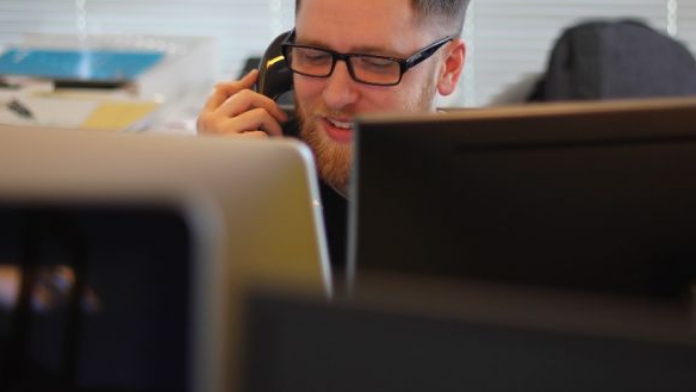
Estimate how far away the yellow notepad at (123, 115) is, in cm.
309.4
